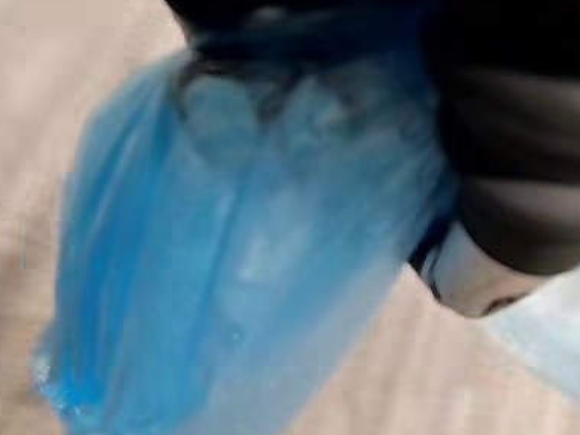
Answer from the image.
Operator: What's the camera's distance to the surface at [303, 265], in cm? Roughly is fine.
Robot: 12 cm
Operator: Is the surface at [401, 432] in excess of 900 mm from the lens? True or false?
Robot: false
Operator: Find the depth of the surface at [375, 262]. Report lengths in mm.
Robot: 102 mm
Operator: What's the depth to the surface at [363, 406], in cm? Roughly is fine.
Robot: 70 cm
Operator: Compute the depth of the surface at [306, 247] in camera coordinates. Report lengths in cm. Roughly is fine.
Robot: 11 cm
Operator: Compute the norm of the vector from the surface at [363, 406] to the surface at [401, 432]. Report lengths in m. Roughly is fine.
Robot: 0.09 m
